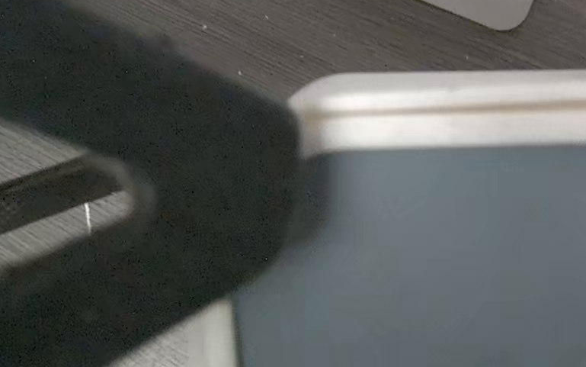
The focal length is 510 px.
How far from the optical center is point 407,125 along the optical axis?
5.2cm

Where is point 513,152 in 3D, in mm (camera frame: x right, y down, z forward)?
(24, -3, 51)

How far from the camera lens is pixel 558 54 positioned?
0.239 meters

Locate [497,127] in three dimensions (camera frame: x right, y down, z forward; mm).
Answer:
(22, -5, 51)

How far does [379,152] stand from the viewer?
0.053 metres

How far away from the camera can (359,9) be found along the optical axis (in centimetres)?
27.9

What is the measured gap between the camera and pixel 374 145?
0.053 meters

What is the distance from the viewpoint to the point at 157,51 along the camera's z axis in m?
0.051

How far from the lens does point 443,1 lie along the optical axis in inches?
9.87

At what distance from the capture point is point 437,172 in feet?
0.172

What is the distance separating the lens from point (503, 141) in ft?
0.167
